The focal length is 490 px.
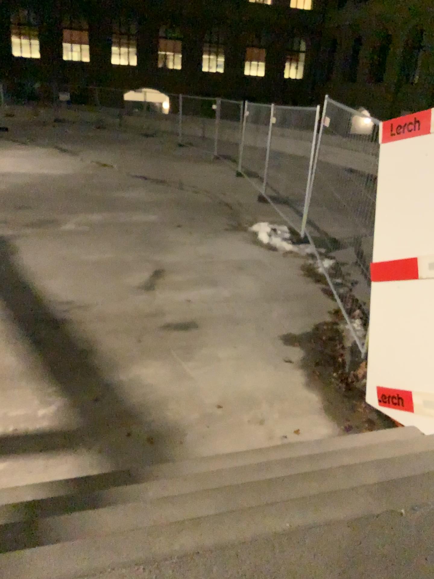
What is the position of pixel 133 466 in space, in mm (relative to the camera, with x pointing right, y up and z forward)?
(-491, -1085, 2883)

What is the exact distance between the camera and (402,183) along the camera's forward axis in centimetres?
331

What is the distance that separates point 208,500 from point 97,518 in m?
0.48

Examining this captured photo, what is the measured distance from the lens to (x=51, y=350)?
164 inches

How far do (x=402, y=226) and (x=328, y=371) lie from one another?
4.78ft

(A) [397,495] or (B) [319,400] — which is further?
(B) [319,400]

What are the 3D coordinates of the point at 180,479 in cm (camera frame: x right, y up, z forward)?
(-18, -101, 249)

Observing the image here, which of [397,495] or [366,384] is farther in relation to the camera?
[366,384]

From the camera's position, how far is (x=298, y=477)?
240 centimetres

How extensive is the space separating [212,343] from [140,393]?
101 cm

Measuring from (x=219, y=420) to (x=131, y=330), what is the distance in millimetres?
1493

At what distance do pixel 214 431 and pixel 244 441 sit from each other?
0.23m

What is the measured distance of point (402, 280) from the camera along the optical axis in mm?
3395

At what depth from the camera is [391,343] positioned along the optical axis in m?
3.48

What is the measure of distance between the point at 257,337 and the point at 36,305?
2265 millimetres

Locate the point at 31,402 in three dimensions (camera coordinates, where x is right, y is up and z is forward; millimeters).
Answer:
(-1340, -867, 3527)

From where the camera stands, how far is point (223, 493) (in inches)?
87.8

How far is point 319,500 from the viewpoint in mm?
2035

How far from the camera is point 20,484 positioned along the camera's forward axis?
264 centimetres

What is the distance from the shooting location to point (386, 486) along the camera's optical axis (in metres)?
2.11
